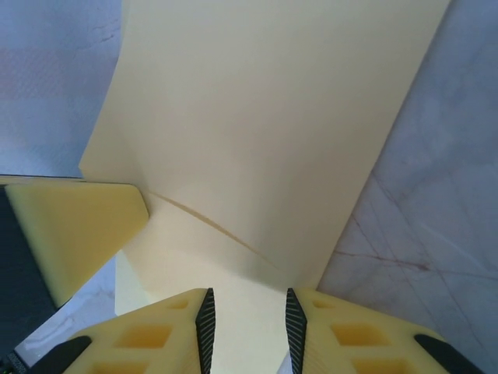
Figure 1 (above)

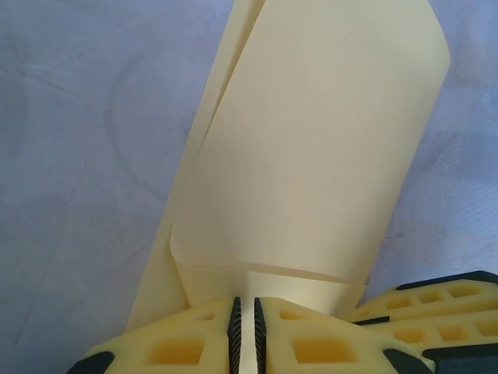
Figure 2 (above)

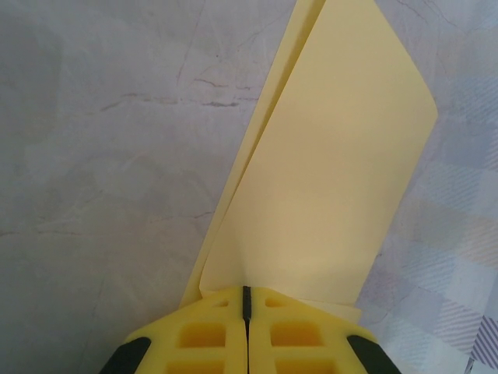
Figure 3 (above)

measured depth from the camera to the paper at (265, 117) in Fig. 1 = 84 mm
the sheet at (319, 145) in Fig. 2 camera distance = 106 mm
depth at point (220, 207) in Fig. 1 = 103 mm
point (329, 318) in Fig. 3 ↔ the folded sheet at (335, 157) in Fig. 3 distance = 58 mm
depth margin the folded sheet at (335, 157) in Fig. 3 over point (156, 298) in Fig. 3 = 35 mm
